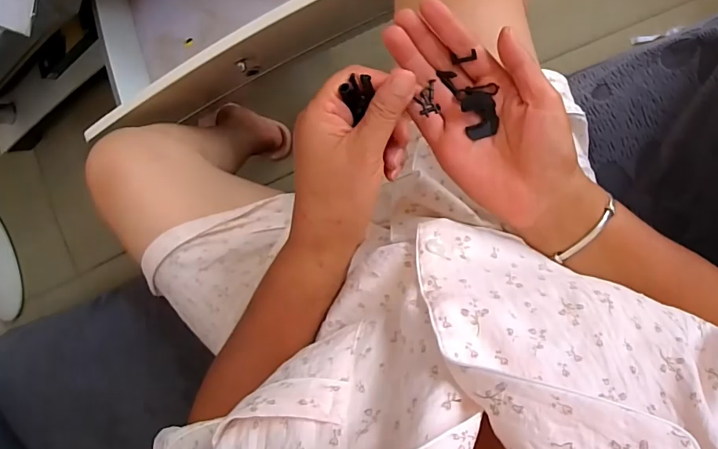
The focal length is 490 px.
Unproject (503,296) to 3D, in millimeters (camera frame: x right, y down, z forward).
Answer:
(77, 41, 255)

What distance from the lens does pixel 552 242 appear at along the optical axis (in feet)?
1.002

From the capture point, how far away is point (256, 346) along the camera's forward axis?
1.055 ft

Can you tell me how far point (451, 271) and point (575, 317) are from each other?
7.7 cm

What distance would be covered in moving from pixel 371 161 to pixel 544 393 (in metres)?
0.169

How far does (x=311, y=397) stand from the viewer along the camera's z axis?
0.756 ft

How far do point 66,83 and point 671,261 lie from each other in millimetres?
1160

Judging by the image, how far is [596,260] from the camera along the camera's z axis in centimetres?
29.6

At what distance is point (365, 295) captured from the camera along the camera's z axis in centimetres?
31.6

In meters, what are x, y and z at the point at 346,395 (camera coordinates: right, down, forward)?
(-0.010, 0.086, 0.235)

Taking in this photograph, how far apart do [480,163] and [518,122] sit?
1.46 inches

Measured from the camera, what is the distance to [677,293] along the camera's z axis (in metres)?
0.283

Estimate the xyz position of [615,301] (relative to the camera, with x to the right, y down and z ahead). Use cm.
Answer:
(13.7, 4.7, 23.8)

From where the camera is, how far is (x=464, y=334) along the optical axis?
0.736ft

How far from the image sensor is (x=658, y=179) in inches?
17.43

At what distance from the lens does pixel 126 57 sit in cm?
74.6
